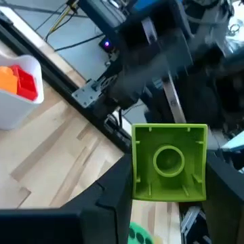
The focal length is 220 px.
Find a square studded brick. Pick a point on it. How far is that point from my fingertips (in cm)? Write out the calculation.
Where the fingertips would meet: at (163, 162), depth ~ 11.0 cm
Square studded brick: at (169, 163), depth ~ 9.5 cm
Ahead = object depth - fingertip depth = 9.5 - 11.0 = -1.5 cm
Right of the fingertips ~ 0.1 cm
Down from the fingertips ~ -0.2 cm
Distance = sqrt(ahead**2 + right**2 + down**2) = sqrt((-1.5)**2 + 0.1**2 + (-0.2)**2) = 1.5 cm
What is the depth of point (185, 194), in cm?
9.2
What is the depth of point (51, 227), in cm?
3.6
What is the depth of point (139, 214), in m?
0.50
